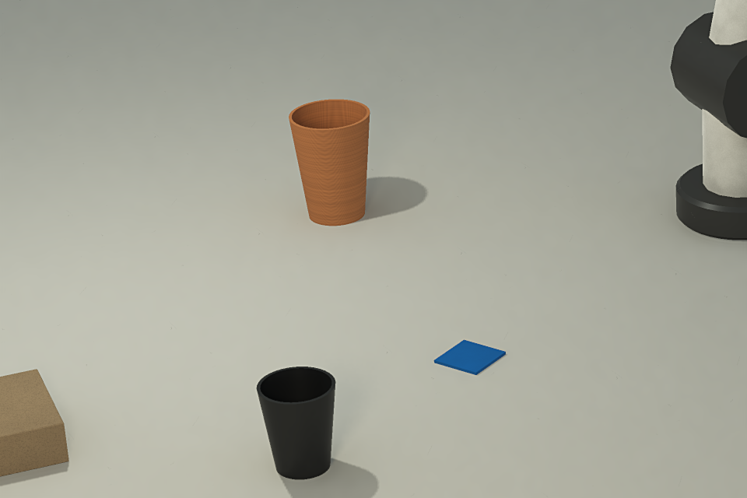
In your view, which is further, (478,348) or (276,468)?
(478,348)

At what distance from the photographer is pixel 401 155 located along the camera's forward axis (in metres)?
2.652

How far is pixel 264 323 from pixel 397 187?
322mm

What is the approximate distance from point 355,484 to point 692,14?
1.141 meters

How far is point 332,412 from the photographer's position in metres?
2.034

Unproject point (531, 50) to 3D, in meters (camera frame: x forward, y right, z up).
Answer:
(2.911, 0.186, 0.232)

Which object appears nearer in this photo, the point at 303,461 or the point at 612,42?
the point at 303,461

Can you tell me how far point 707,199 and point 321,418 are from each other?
568 mm

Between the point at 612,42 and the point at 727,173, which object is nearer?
the point at 727,173

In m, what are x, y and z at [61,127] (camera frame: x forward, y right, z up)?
(2.789, -0.351, 0.137)

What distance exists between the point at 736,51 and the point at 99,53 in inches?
37.19

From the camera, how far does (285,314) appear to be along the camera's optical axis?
7.620 ft

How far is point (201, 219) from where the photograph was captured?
253.3cm

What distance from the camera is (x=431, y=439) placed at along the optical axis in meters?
2.091

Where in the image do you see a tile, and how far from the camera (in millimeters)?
(470, 357), 2214 millimeters

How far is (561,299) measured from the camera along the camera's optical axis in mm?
2315

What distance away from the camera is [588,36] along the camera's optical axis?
115.89 inches

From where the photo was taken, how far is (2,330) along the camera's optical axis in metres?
2.332
